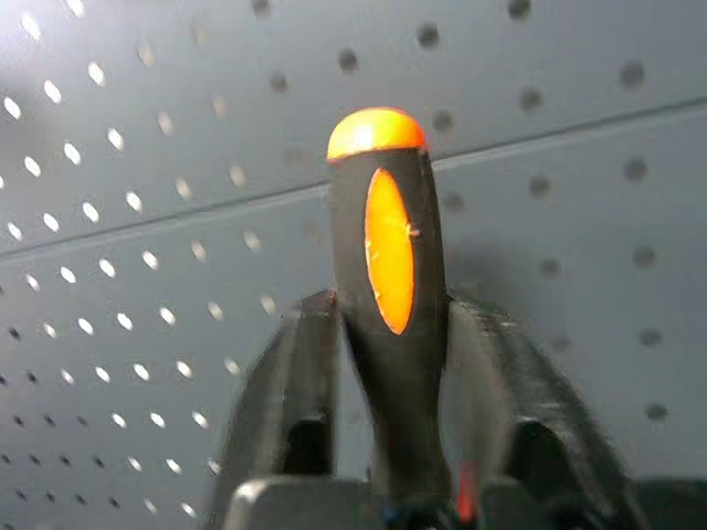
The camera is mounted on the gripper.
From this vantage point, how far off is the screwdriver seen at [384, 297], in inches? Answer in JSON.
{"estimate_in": 3.6}

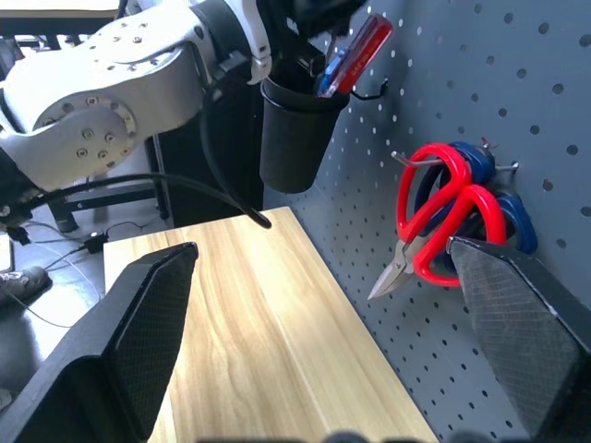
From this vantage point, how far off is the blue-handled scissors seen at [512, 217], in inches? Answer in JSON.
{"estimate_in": 7.7}

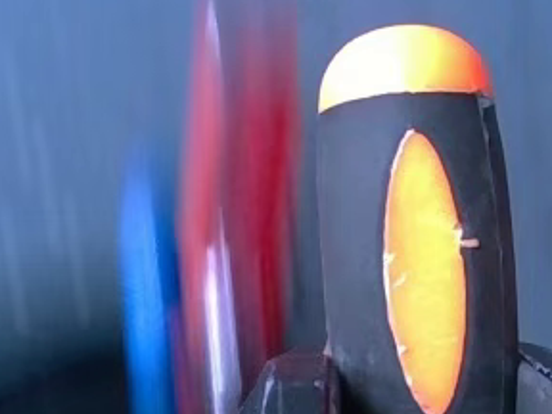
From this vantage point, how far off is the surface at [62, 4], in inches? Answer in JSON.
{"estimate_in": 9.0}

